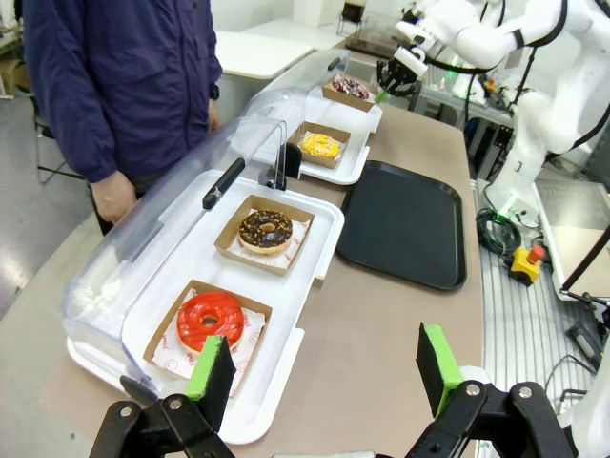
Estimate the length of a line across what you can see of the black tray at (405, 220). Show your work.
True size: about 27.0 cm
Edge pixels: (342, 204), (463, 244)
Size in pixels = sqrt((463 - 342)^2 + (244 - 204)^2) = 127 px
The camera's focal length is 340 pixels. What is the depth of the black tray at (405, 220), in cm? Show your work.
Depth = focal length * true size / size in pixels = 340 * 27.0 / 127 = 72.3 cm
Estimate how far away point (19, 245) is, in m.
1.493
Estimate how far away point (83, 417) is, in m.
0.346
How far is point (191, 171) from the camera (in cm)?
42.6
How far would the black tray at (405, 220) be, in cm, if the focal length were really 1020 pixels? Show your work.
Depth = focal length * true size / size in pixels = 1020 * 27.0 / 127 = 216.9 cm
